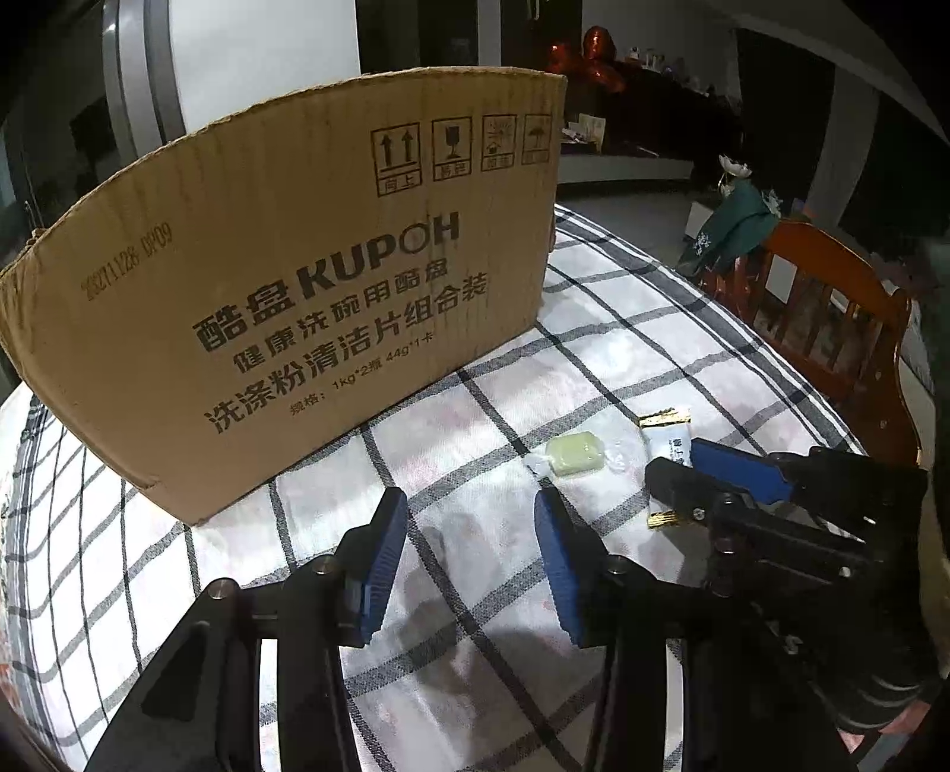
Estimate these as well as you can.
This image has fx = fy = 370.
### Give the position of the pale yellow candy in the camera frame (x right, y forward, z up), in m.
0.045, 0.159, -0.023

